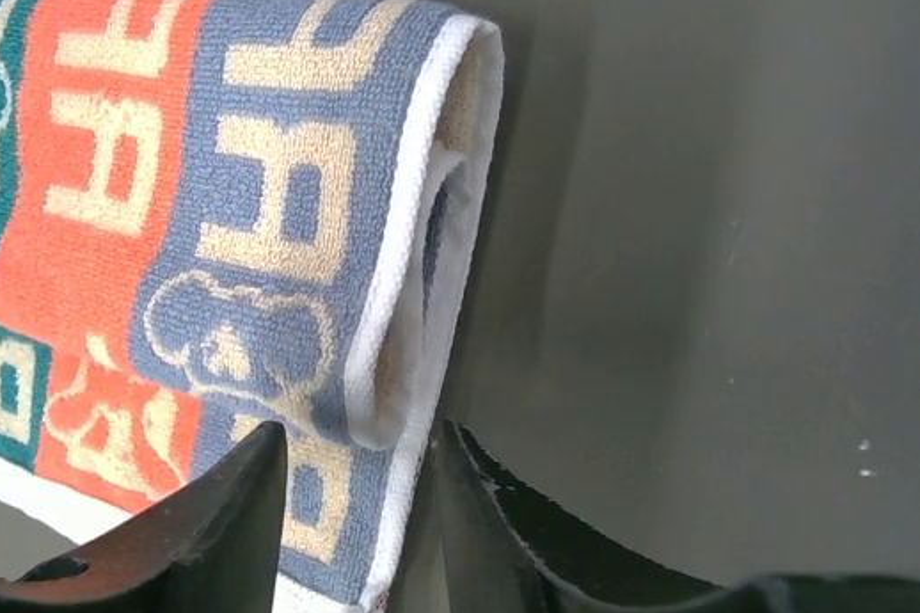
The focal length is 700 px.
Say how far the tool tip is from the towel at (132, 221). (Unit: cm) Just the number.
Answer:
8.2
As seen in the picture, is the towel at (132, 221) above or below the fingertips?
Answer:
above
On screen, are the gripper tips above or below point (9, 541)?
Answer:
above
